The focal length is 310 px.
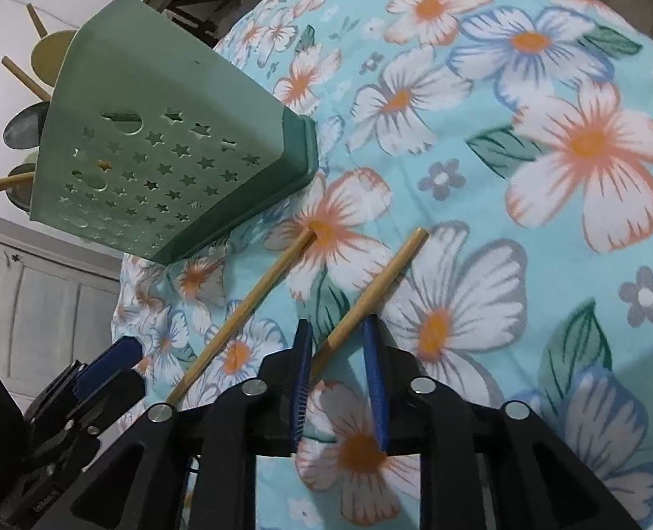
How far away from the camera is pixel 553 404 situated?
2.64 inches

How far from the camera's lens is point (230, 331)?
0.165 meters

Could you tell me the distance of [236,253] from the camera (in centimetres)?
18.3

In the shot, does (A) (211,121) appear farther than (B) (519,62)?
Yes

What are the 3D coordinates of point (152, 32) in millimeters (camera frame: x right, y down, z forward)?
(-78, -101, 93)

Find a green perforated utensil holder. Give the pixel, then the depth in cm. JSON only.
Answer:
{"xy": [161, 160], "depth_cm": 14.0}

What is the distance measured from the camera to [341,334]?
12.0cm

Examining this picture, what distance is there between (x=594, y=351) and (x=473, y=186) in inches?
2.79

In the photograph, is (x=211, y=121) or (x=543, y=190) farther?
(x=211, y=121)

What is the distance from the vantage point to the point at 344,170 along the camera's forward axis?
0.144 metres

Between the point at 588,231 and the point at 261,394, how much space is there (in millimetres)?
107

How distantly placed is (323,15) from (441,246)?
21.1 centimetres

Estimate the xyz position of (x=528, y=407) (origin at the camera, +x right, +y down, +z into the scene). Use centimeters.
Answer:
(5.3, 3.8, 6.4)

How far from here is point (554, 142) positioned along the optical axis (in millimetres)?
82

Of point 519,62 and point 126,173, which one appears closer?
point 519,62

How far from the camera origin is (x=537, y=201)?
0.276ft

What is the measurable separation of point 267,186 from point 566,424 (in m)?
0.175

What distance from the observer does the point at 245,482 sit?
0.163 ft
